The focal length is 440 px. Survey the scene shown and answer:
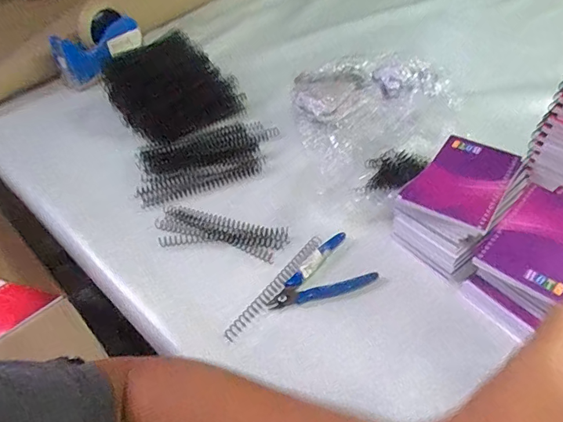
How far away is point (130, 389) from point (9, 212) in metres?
0.661

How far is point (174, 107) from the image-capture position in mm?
689

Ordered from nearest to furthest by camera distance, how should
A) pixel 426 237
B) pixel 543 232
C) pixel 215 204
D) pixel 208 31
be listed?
1. pixel 543 232
2. pixel 426 237
3. pixel 215 204
4. pixel 208 31

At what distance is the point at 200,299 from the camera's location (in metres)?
0.456

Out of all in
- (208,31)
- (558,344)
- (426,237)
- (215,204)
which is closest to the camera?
(558,344)

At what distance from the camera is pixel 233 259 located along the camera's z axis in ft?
1.621

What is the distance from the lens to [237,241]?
512 millimetres

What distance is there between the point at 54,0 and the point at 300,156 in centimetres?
65.4

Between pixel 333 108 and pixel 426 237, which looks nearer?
pixel 426 237

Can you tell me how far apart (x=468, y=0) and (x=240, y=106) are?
0.656 meters

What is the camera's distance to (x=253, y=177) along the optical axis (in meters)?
0.593

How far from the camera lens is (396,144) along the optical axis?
585 millimetres

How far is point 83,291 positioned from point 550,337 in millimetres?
894

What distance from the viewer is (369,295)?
1.493ft

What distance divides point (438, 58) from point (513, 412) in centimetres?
96.2

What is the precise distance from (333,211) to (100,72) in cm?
48.6

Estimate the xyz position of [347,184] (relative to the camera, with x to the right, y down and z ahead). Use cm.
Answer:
(8.0, -3.2, 52.6)

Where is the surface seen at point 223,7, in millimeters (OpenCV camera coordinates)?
(-132, -462, 990)

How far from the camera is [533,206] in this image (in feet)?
1.422

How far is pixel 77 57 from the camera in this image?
71.4 cm

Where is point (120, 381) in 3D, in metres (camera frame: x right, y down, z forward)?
(-0.101, 0.107, 0.273)

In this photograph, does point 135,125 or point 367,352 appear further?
point 135,125

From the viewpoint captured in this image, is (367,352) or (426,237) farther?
(426,237)
